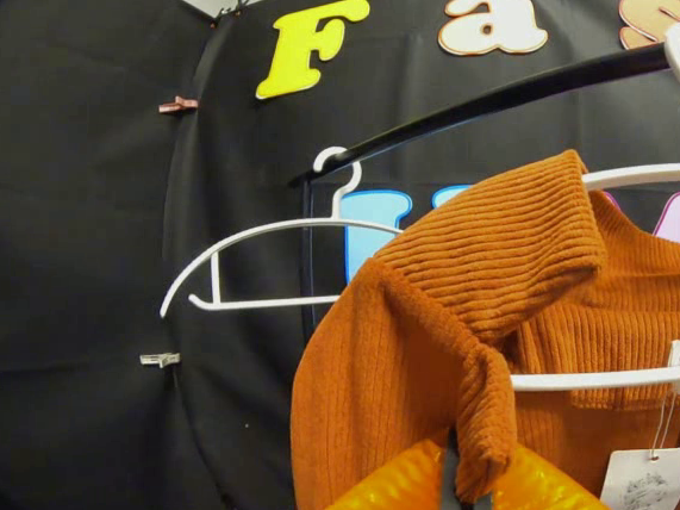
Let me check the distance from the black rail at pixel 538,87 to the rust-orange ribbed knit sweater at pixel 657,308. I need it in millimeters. 163 mm
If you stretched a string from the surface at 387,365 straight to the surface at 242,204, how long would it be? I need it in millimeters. 815 mm
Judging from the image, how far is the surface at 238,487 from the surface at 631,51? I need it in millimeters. 1266 mm
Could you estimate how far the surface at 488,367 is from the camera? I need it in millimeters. 99 mm
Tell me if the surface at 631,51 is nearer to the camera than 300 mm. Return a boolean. true
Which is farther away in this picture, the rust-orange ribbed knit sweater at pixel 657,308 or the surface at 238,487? the surface at 238,487
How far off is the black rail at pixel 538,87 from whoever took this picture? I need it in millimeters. 188 mm
